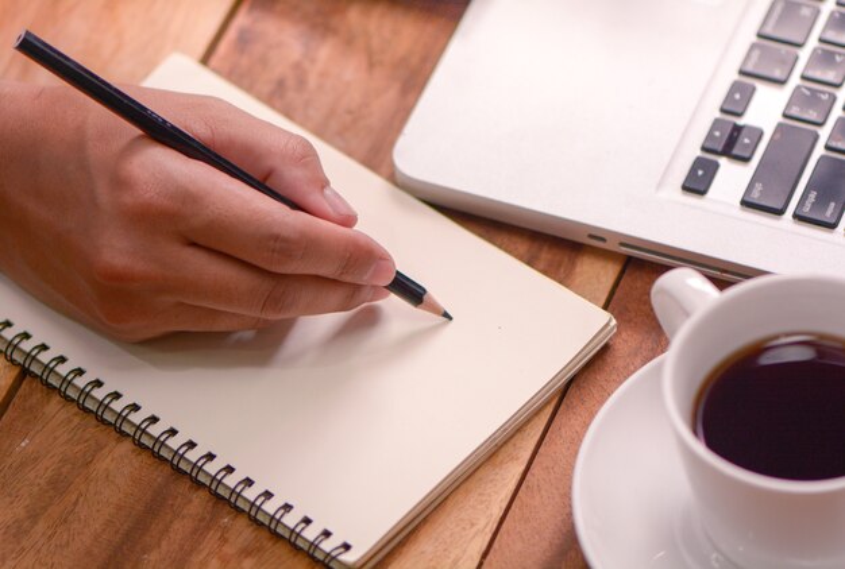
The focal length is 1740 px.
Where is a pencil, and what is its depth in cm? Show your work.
Position in the image: (185, 143)
Opposite edges: (19, 38), (448, 313)
Span in the image = √((448 − 19)² + (313 − 38)²) = 510 px
True span ≈ 18.3 cm
Distance = focal length × true span ÷ span in the image = 1740 × 18.3 ÷ 510 = 62.4 cm
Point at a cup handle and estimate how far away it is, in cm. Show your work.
Position in the image: (680, 297)
Opposite edges: (658, 320), (701, 274)
Span in the image = √((701 − 658)² + (320 − 274)²) = 63 px
True span ≈ 2.0 cm
Distance = focal length × true span ÷ span in the image = 1740 × 2.0 ÷ 63 = 55.2 cm
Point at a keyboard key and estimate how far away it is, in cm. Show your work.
Position in the image: (779, 169)
Opposite edges: (759, 209), (801, 127)
Span in the image = √((801 − 759)² + (209 − 127)²) = 92 px
True span ≈ 3.5 cm
Distance = focal length × true span ÷ span in the image = 1740 × 3.5 ÷ 92 = 66.2 cm
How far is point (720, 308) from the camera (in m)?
0.553
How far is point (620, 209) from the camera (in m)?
0.672
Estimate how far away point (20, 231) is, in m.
0.679
